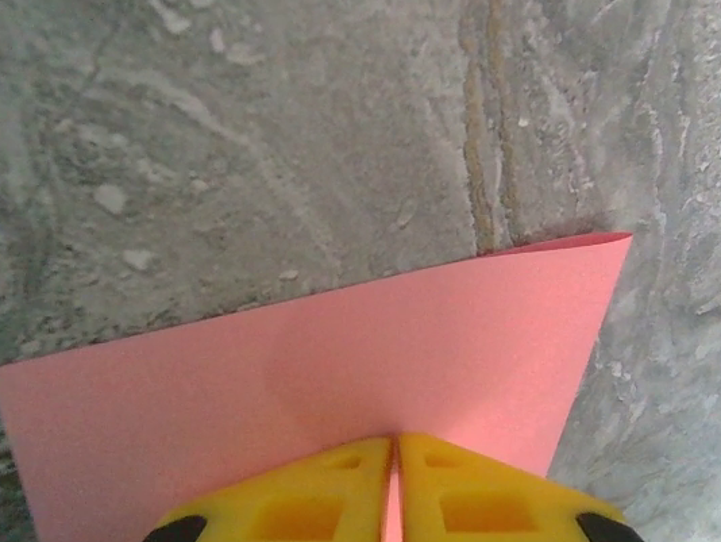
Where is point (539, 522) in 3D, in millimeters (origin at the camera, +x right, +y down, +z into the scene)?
(21, 29, 61)

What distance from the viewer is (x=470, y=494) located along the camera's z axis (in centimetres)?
7.0

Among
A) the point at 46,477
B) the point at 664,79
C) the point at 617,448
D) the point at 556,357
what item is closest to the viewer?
the point at 46,477

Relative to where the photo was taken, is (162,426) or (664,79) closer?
(162,426)

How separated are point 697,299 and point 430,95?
4.50 inches

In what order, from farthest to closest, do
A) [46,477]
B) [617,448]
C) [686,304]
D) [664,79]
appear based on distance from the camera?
[617,448] > [686,304] > [664,79] > [46,477]

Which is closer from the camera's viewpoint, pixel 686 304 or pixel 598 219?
pixel 598 219

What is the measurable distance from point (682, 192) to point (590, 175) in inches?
1.37

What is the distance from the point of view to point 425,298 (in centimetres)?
7.9

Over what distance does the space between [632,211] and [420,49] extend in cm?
6.3

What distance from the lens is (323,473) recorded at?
75mm

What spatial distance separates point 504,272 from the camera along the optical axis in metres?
0.09

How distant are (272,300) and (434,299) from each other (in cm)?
2.6

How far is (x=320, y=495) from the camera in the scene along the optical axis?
2.77 inches

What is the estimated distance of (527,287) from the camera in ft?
0.30

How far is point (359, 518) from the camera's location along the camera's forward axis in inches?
2.48

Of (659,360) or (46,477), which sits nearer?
(46,477)

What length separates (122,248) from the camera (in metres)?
0.05

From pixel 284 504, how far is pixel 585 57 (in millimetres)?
75

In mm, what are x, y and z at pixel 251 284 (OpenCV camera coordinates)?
(-13, 2, 63)

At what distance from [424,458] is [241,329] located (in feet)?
0.11

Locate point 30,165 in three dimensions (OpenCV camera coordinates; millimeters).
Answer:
(-28, -9, 46)

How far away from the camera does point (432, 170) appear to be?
6.9 centimetres
